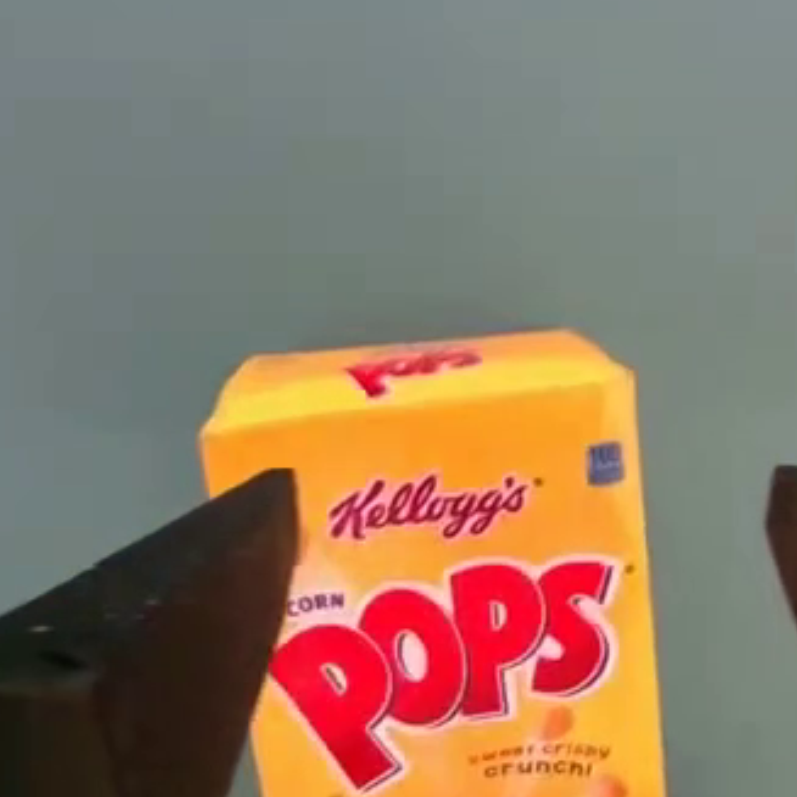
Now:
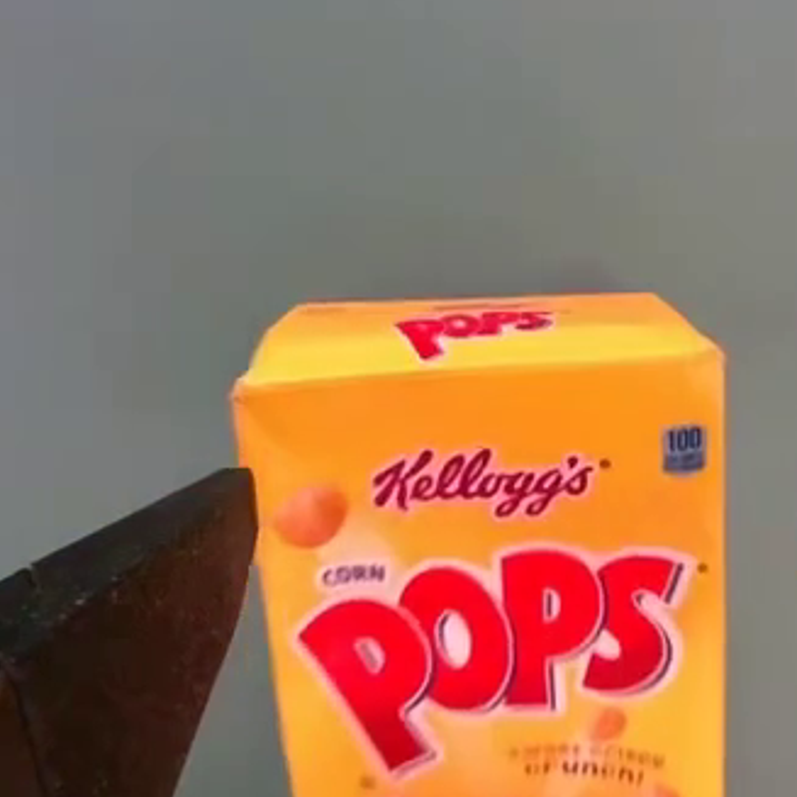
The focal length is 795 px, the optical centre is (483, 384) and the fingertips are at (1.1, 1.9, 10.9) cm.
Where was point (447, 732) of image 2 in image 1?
[410, 745]
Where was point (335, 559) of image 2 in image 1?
[298, 590]
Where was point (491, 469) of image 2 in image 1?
[437, 493]
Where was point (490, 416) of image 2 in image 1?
[433, 445]
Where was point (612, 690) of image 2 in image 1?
[558, 691]
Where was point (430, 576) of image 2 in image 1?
[386, 598]
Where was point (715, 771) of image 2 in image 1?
[656, 757]
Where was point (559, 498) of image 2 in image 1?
[499, 516]
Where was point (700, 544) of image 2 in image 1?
[626, 547]
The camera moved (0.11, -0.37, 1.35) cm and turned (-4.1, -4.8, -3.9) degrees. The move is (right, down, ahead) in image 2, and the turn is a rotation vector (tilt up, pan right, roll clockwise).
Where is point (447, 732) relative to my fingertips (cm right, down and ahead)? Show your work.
Match in image 1: (410, 745)
Lens distortion: small
Without the rotation = (410, 745) rotated by (4.1, 4.8, 3.9) degrees = (456, 673)
Disparity in y = 673 − 732 = -59 px
Pixels from centre = 673 − 384 = 289 px
Depth = (focal length × move down − pixels from centre × move ahead) ÷ disparity = (795 × (-0.37) − 289 × 1.35) ÷ (-59) = (-294.15 − 390.15) ÷ (-59) = -684.3 ÷ (-59) = 11.6 cm
Right of the camera = (x − centre x) × depth ÷ focal length = (447 − 483) × 11.6 ÷ 795 = -0.5 cm
Down from the camera = (y − centre y) × depth ÷ focal length = (732 − 384) × 11.6 ÷ 795 = 5.1 cm
Offset = (right, down, depth) − fingertips = (-0.5, 5.1, 11.6) − (1.1, 1.9, 10.9) = (-1.6, 3.2, 0.7) cm
Is that point where the fingertips would close? no
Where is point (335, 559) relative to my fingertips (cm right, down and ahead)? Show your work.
Match in image 1: (298, 590)
Lens distortion: small
Without the rotation = (298, 590) rotated by (4.1, 4.8, 3.9) degrees = (358, 517)
Disparity in y = 517 − 559 = -42 px
Pixels from centre = 517 − 384 = 133 px
Depth = (focal length × move down − pixels from centre × move ahead) ÷ disparity = (795 × (-0.37) − 133 × 1.35) ÷ (-42) = (-294.15 − 179.55) ÷ (-42) = -473.7 ÷ (-42) = 11.3 cm
Right of the camera = (x − centre x) × depth ÷ focal length = (335 − 483) × 11.3 ÷ 795 = -2.1 cm
Down from the camera = (y − centre y) × depth ÷ focal length = (559 − 384) × 11.3 ÷ 795 = 2.5 cm
Offset = (right, down, depth) − fingertips = (-2.1, 2.5, 11.3) − (1.1, 1.9, 10.9) = (-3.2, 0.6, 0.4) cm
Is that point where the fingertips would close? maybe
